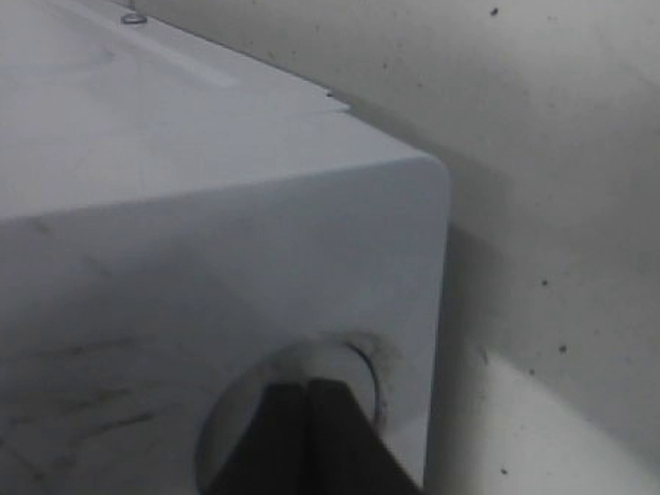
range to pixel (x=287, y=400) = 10.8 cm.
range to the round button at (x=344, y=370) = 12.2 cm.
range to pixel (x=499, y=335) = 14.3 cm.
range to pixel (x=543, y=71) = 12.2 cm.
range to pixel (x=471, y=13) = 13.4 cm.
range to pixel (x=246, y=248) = 10.5 cm.
